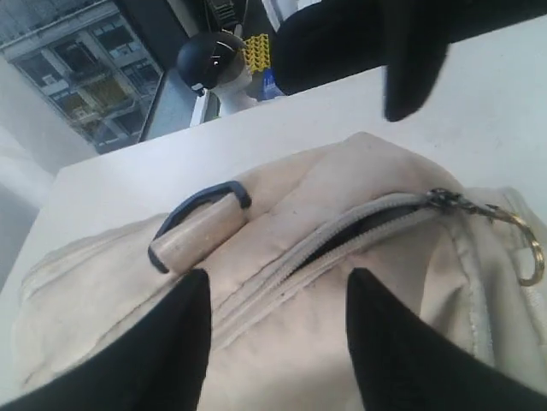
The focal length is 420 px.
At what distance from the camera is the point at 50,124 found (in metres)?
0.772

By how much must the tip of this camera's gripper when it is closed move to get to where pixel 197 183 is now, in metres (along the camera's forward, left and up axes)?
(0.412, 0.096, 0.036)

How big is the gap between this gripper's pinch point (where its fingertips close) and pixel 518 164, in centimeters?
31.4

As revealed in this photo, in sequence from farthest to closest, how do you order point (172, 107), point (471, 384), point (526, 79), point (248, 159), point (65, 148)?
point (172, 107), point (65, 148), point (248, 159), point (526, 79), point (471, 384)

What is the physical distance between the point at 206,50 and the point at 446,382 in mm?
1670

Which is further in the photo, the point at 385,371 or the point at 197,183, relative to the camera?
the point at 197,183

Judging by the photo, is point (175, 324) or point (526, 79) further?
point (526, 79)

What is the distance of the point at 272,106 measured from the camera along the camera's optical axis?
573mm

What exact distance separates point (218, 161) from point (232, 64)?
123.1 centimetres

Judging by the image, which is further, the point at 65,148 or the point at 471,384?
the point at 65,148

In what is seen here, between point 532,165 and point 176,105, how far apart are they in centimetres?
213.0

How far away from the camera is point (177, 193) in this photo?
0.538m

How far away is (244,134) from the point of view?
22.01 inches

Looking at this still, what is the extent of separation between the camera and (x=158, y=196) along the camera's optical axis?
0.551 metres

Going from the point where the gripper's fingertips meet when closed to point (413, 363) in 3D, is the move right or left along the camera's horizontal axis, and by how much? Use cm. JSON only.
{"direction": "right", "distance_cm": 2.5}

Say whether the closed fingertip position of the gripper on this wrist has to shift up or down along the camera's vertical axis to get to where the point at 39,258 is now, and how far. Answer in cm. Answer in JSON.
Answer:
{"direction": "down", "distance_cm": 6.6}

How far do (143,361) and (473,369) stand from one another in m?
0.057

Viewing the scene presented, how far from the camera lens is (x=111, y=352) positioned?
0.251ft

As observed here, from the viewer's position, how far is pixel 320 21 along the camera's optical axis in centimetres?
65.4

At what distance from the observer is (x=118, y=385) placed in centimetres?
6.6

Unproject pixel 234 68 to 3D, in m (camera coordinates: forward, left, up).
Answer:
(1.694, 0.153, 0.476)

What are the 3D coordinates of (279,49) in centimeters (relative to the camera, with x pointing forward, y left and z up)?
(65.4, -1.1, 21.3)

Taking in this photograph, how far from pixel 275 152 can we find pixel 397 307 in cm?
41.8

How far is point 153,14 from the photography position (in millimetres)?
2133

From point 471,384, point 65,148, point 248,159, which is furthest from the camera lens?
point 65,148

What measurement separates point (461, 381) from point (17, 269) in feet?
2.144

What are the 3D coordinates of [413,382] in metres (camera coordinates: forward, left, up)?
(0.081, -0.027, -0.037)
